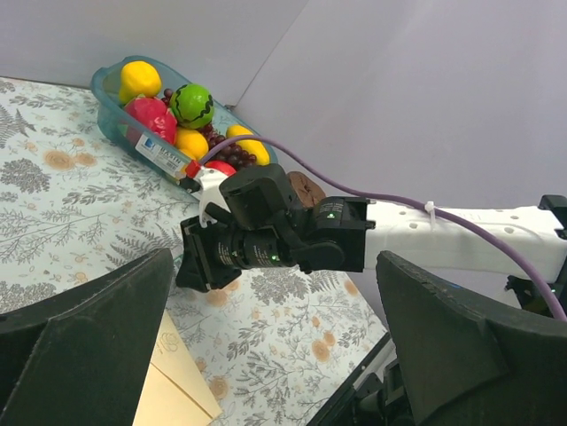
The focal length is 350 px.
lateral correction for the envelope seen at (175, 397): left
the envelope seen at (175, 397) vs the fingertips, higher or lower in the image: lower
